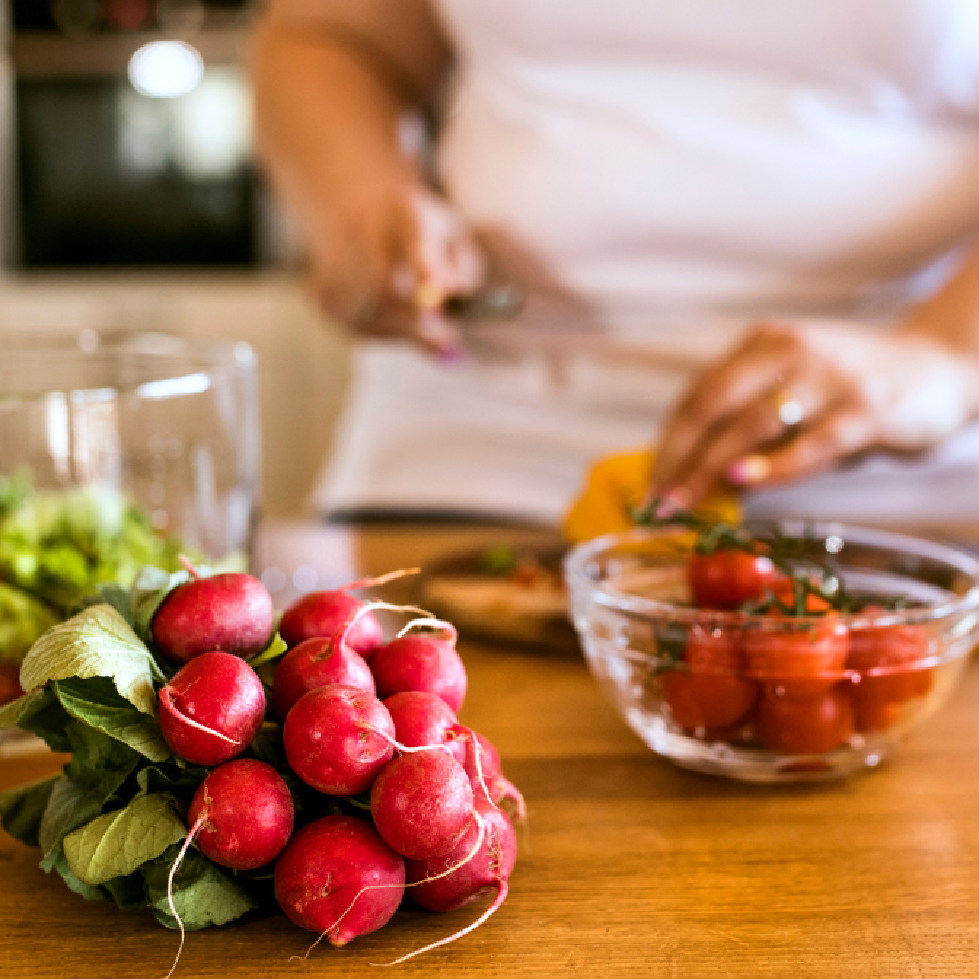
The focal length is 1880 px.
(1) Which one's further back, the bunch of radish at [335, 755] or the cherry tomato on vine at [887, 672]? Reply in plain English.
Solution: The cherry tomato on vine lies farther out.
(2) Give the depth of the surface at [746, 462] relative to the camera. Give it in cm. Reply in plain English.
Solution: Approximately 88.6 cm.
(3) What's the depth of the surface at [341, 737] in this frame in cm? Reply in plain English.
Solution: That's 53.0 cm.
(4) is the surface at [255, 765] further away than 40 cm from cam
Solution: yes
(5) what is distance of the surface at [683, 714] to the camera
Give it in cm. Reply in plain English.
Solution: About 66.1 cm.
